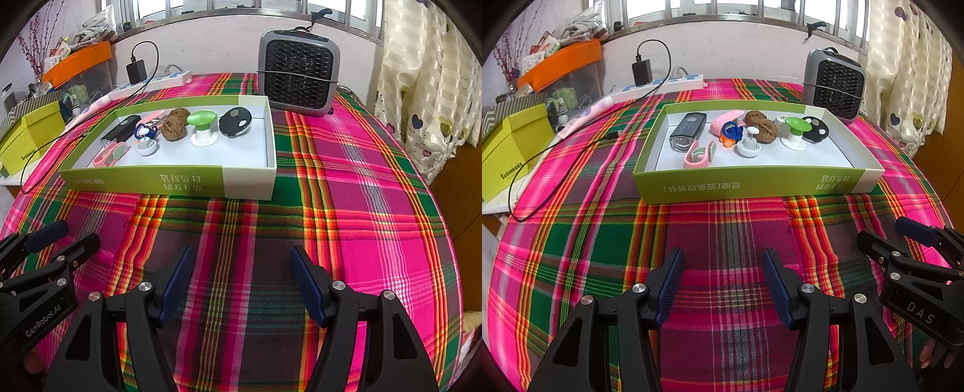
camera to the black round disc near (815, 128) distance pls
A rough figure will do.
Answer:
207 mm
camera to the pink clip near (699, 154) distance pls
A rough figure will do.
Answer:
173 mm
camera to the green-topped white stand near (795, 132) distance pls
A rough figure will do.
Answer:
192 mm
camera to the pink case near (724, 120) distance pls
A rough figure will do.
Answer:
201 mm
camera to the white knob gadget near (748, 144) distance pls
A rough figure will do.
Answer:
179 mm
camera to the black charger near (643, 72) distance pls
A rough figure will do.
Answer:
326 mm
